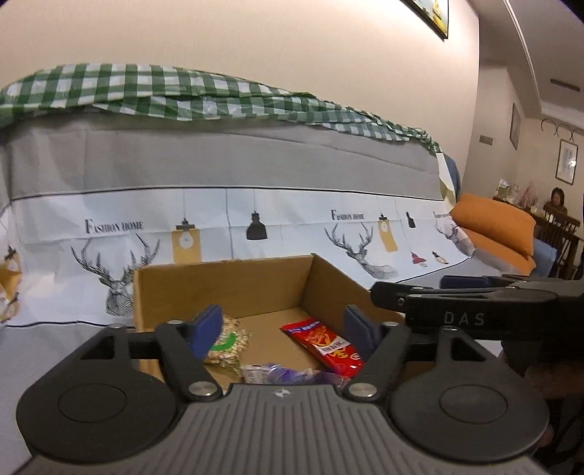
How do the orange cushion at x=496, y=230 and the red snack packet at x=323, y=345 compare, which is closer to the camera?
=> the red snack packet
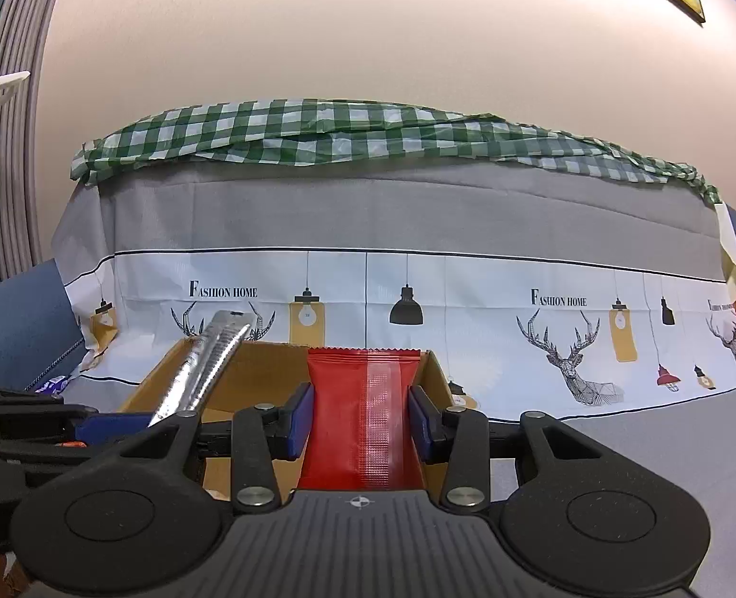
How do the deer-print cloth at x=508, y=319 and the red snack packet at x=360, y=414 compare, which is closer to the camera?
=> the red snack packet
